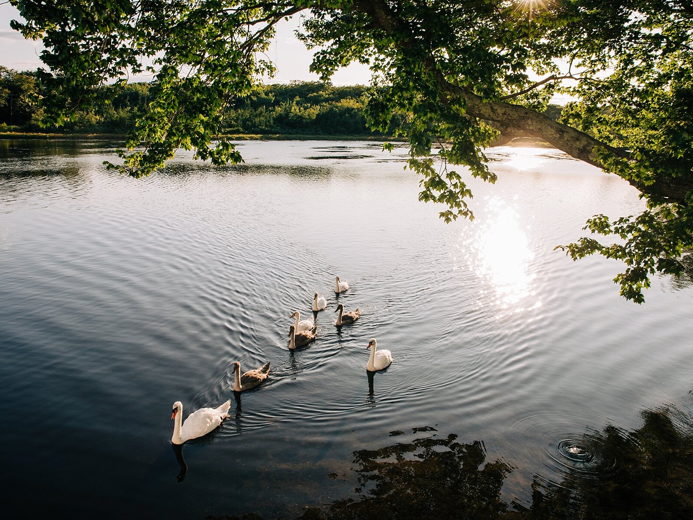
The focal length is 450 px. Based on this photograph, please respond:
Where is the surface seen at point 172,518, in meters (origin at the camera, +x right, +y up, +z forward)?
(-3.18, -4.73, 8.25)

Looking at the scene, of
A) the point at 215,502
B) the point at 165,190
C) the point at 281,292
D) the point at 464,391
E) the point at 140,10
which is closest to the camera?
the point at 215,502

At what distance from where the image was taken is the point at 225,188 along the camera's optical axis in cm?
4476

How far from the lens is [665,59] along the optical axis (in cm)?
1245

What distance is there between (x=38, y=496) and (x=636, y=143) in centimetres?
1616

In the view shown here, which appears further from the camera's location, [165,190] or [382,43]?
[165,190]

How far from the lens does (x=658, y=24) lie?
1153 cm

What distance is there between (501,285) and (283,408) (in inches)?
527

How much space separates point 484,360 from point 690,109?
868cm

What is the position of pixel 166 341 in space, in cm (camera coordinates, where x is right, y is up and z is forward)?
(-598, -272, 1504)

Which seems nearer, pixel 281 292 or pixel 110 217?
pixel 281 292

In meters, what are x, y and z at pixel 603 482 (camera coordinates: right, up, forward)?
(5.20, -4.50, 9.08)

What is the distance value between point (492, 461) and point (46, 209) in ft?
116

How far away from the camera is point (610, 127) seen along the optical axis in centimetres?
1313

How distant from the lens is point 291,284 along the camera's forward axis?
20.6 metres

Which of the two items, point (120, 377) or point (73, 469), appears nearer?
point (73, 469)

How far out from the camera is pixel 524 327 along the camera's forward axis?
1688 centimetres

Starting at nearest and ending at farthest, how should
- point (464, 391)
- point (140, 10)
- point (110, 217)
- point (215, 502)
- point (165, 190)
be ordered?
point (215, 502), point (140, 10), point (464, 391), point (110, 217), point (165, 190)

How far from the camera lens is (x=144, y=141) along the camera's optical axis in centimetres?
1127

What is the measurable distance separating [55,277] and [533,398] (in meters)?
20.3

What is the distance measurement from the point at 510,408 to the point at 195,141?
10268 mm

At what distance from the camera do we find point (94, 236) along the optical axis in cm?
2692

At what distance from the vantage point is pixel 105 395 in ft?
39.4
